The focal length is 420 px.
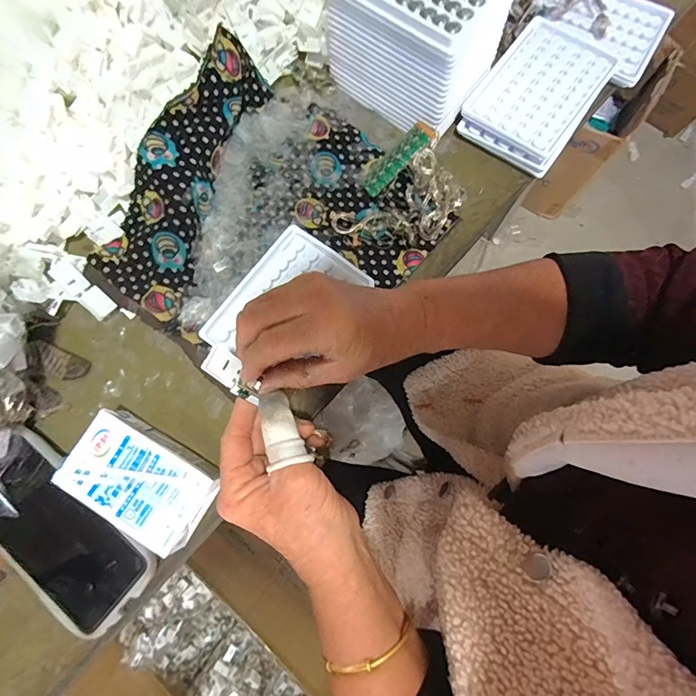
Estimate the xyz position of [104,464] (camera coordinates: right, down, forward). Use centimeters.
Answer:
(-18.6, 8.9, 32.1)

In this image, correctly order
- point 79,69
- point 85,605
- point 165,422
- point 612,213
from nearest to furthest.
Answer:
point 165,422 → point 79,69 → point 85,605 → point 612,213

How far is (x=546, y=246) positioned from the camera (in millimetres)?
1136

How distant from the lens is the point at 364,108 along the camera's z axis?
427 millimetres

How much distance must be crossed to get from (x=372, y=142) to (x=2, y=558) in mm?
490

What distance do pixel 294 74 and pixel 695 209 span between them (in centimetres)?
122.3

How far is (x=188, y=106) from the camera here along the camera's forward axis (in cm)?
36.3

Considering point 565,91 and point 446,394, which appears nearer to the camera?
point 565,91

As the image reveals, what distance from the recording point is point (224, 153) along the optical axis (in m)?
0.399

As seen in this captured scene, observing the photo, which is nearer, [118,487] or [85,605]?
[118,487]

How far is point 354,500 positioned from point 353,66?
520mm

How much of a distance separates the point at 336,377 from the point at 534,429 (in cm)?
13.2

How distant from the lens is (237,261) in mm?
387

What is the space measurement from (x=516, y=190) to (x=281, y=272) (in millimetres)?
241

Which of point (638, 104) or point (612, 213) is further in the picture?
point (612, 213)

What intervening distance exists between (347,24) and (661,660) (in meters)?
0.472

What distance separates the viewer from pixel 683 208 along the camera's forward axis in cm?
113.4

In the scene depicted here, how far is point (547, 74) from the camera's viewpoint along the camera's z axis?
0.398 metres

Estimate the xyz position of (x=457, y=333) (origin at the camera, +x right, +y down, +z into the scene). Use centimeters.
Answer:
(7.6, -1.0, 29.1)

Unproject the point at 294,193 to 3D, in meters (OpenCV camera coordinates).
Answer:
(-0.051, -0.148, 0.402)

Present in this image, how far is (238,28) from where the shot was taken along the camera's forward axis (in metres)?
0.423

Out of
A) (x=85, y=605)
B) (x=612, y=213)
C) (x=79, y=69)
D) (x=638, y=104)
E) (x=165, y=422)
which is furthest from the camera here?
(x=612, y=213)

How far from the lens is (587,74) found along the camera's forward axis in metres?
0.396
